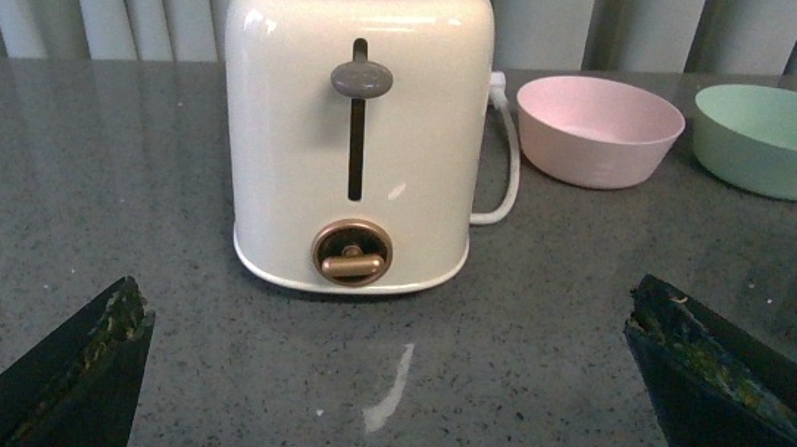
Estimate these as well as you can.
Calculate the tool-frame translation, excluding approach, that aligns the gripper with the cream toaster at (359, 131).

0.006 metres to the right and 0.047 metres down

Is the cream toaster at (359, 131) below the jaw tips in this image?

Nope

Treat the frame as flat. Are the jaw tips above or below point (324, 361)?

Above

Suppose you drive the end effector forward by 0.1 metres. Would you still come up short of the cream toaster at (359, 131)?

Yep

